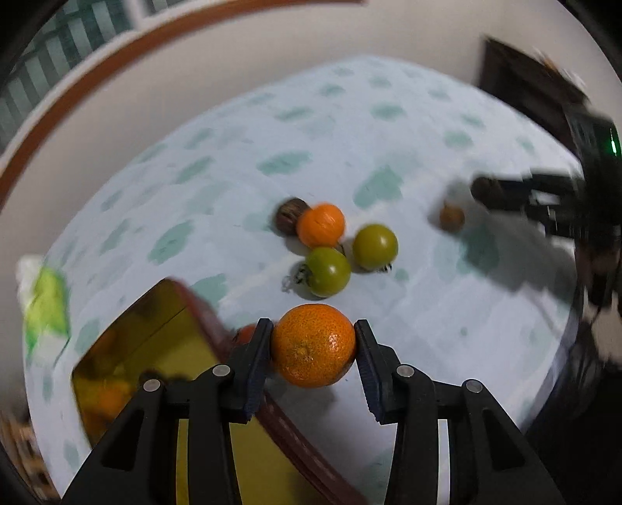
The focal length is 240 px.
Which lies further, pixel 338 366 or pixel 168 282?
pixel 168 282

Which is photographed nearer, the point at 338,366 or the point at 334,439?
the point at 338,366

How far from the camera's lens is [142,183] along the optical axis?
1.048ft

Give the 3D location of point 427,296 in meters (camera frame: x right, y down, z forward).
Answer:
(0.094, 0.028, 0.178)

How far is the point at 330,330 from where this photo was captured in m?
0.10

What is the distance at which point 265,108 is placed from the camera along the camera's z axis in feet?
1.23

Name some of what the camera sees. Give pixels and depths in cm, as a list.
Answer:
- dark brown fruit (289, 215): 20.9 cm

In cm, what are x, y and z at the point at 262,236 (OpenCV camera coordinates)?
(-4.8, -2.6, 22.7)

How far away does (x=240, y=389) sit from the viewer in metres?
0.07

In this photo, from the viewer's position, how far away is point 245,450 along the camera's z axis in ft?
0.44

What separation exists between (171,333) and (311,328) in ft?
0.52

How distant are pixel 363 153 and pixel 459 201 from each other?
0.425 ft

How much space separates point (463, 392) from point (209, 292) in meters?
0.21

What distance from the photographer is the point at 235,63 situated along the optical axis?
502 mm

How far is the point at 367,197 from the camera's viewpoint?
23.5 cm

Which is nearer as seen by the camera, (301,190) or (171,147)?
(301,190)

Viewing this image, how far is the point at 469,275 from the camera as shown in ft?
0.59

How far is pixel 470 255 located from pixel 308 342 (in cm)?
18.0
